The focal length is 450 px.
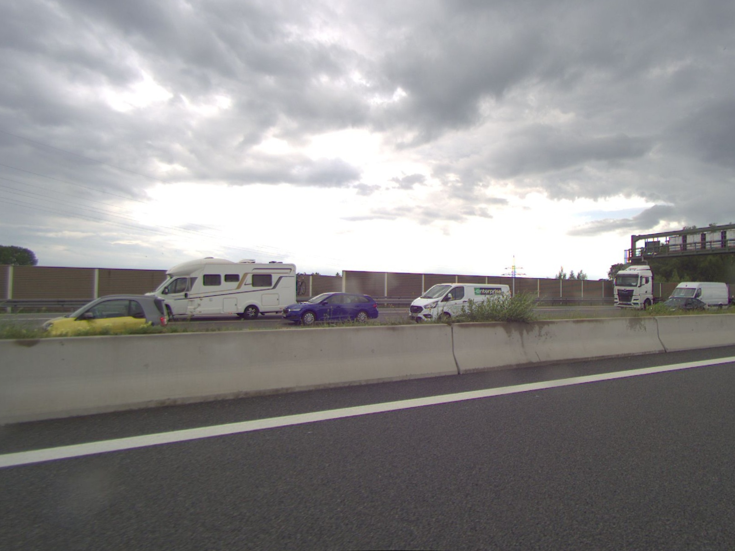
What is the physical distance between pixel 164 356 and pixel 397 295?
31.1 m

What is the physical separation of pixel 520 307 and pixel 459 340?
151 cm

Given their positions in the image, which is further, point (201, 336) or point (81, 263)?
point (81, 263)

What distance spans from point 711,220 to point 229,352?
54315 mm

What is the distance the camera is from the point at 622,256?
5403 centimetres

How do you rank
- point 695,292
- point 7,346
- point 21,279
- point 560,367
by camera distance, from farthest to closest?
point 695,292 → point 21,279 → point 560,367 → point 7,346

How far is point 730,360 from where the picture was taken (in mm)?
8517

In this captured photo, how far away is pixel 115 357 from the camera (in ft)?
17.6

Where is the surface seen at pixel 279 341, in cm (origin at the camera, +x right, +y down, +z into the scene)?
(-118, 87, 624)

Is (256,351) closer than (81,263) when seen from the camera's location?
Yes

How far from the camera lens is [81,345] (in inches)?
207

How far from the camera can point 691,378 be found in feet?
22.5

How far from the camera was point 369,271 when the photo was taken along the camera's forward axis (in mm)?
37998

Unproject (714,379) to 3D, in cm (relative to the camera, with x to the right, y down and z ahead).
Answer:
(547, 157, 676)

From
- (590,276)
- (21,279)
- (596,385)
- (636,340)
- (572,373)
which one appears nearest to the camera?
(596,385)

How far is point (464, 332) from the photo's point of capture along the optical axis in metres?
7.70

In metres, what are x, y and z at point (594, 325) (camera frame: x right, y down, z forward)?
(4.82, 1.03, 9.28)

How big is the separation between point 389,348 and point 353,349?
23.4 inches

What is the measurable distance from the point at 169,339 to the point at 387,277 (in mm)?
33547

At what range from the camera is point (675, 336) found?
10.5 metres

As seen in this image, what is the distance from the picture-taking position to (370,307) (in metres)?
22.2

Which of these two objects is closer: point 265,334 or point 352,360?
point 265,334

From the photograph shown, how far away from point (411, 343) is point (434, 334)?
18.1 inches
